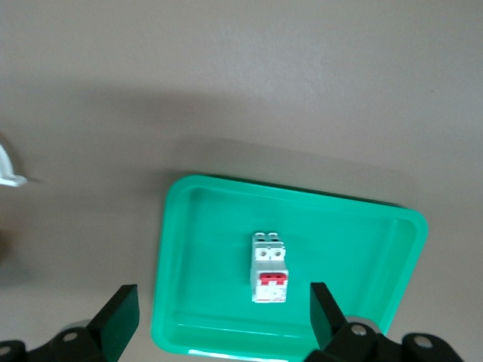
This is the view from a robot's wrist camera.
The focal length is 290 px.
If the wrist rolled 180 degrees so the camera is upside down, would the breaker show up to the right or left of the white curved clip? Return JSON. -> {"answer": "left"}
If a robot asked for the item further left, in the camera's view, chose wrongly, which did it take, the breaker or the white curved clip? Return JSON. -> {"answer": "the breaker"}
